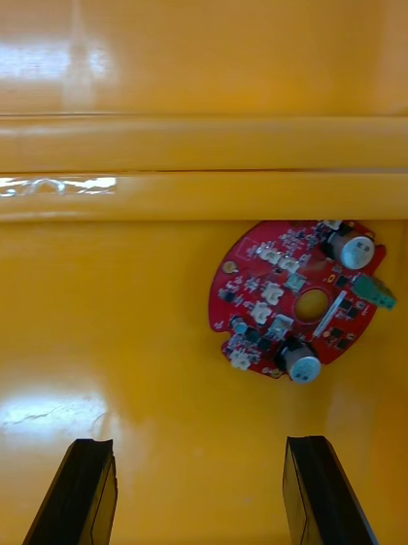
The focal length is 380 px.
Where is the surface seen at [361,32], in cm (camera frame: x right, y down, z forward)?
(6.7, -10.3, 16.1)

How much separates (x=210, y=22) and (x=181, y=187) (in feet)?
0.294

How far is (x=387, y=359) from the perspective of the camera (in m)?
0.211

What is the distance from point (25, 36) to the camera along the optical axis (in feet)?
0.519

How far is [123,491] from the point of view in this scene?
238mm

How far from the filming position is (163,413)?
220 mm

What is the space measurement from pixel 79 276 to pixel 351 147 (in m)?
0.138

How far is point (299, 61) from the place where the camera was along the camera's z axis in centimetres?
16.4

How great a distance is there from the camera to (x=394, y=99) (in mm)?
170

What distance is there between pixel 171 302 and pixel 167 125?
0.105 meters

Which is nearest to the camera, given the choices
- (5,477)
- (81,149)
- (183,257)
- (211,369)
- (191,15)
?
(81,149)

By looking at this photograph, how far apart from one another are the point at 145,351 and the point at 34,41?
153 millimetres

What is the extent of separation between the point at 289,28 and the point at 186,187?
0.098 m

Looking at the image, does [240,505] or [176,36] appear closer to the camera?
[176,36]

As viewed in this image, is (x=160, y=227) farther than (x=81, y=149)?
Yes

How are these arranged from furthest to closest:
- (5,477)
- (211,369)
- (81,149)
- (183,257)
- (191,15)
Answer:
(5,477) → (211,369) → (183,257) → (191,15) → (81,149)

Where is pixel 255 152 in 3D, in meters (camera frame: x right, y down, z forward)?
(0.015, -0.036, 0.114)

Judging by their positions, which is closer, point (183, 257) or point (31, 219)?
point (31, 219)

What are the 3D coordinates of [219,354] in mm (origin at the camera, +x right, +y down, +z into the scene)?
(8, 44, 208)

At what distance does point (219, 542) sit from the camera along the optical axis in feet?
0.833

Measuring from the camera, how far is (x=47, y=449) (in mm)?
226

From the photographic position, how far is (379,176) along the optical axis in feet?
0.383

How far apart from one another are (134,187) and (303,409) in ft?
0.554
